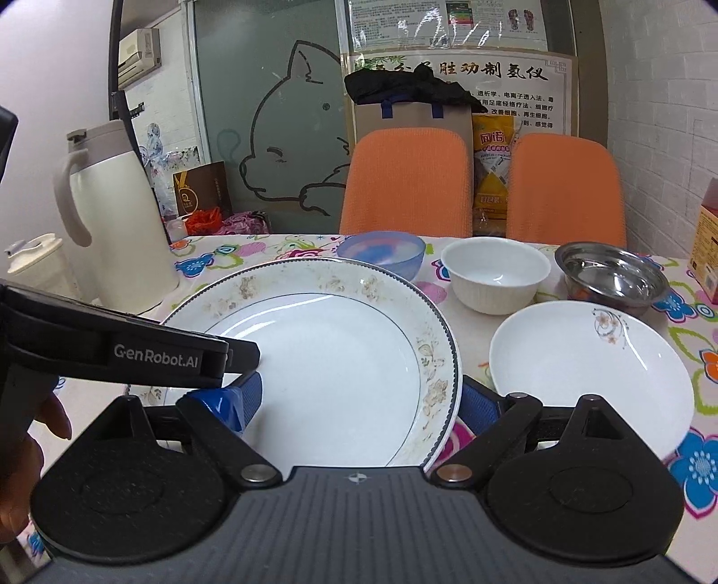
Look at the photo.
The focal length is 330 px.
**Question:** What depth would a depth sensor at the camera report for pixel <324, 136>? (Unit: mm)
**Answer:** Its depth is about 1397 mm.

**Question:** depth of pixel <409, 144>
(Unit: mm)
**Answer:** The camera is 849 mm from pixel <409, 144>.

**Question:** please estimate depth for pixel <219, 483>
(Unit: mm)
**Answer:** 50 mm.

**Question:** How far back from the lens is pixel <500, 289>? (Unit: mm)
**Answer:** Estimated at 277 mm.

**Question:** Find the distance between pixel <585, 129> and the camera. (Unit: mm)
**Answer:** About 1001 mm from the camera.

**Question:** Work out how far pixel <241, 141> is from the camera's viewpoint. (Unit: mm)
**Answer:** That's 1509 mm.

